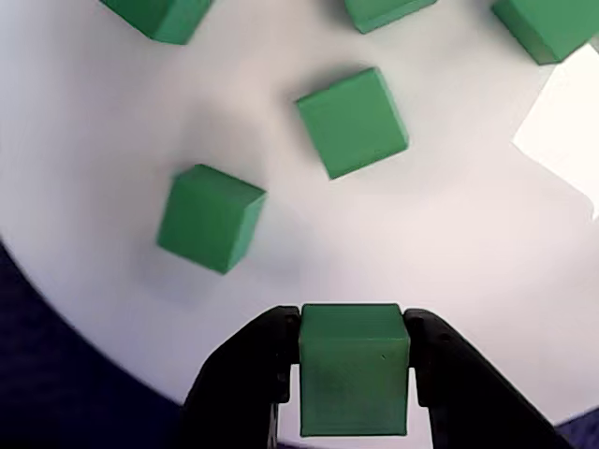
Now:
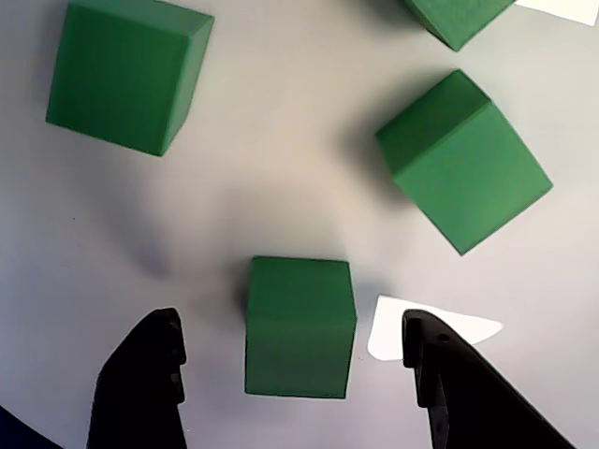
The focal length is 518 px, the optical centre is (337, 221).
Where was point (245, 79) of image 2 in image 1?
[245, 63]
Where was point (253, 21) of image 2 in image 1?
[262, 29]
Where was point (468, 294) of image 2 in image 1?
[348, 269]
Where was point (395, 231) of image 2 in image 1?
[306, 196]
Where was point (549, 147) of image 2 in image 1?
[436, 168]
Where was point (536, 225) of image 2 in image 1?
[414, 230]
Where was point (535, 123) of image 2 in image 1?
[428, 146]
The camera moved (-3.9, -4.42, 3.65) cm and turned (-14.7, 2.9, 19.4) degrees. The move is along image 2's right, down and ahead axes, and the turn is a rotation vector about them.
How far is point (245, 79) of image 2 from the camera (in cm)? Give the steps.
Same point in image 1: (245, 63)
Lens distortion: too large to triangulate
Depth by eye: about 9.9 cm
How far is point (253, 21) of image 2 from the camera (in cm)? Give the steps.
Same point in image 1: (262, 29)
Lens distortion: too large to triangulate
Depth by eye: about 9.4 cm
